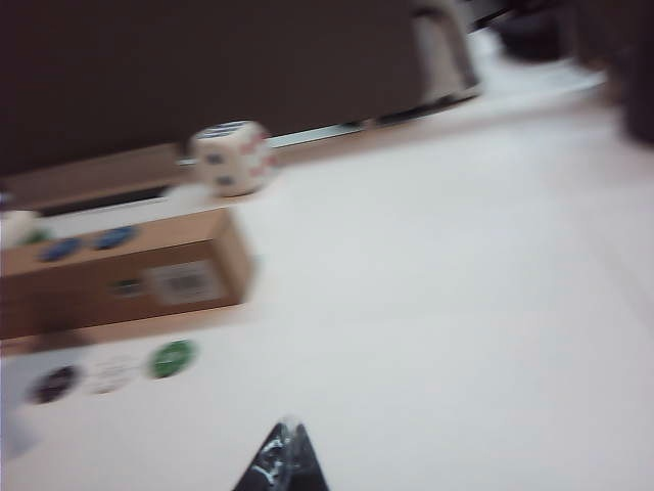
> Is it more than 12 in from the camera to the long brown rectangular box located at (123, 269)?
yep
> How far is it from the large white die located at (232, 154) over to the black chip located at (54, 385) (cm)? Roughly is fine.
34 cm
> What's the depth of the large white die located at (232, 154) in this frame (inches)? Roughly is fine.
24 in
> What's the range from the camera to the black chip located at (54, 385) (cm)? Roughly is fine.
38 cm
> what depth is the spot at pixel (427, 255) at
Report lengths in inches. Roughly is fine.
16 in
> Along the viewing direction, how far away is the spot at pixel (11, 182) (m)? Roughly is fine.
0.84 m
